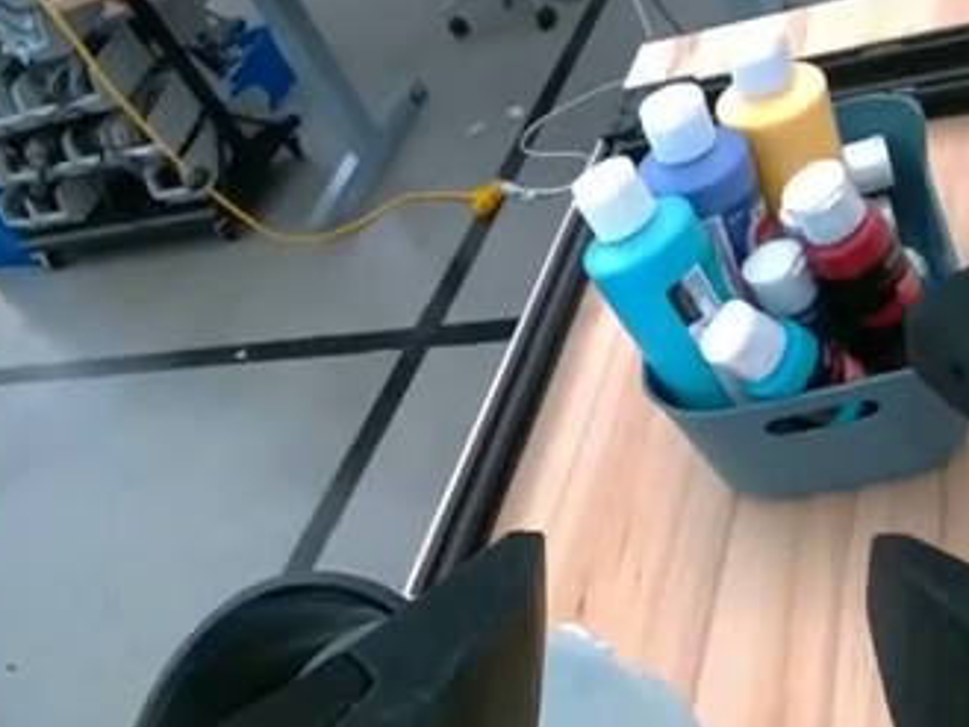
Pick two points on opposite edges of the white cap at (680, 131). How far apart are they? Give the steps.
Actual size: about 3.0 cm
Opposite edges: (665, 90), (691, 159)
Size in pixels = sqrt((691 - 665)^2 + (159 - 90)^2) = 74 px
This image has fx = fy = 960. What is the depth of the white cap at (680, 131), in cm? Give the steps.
Depth = focal length * actual size / size in pixels = 960 * 3.0 / 74 = 38.9 cm
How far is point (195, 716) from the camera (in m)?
0.235
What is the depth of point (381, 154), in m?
2.867
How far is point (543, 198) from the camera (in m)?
2.410
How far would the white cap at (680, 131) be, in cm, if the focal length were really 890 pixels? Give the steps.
Depth = focal length * actual size / size in pixels = 890 * 3.0 / 74 = 36.1 cm
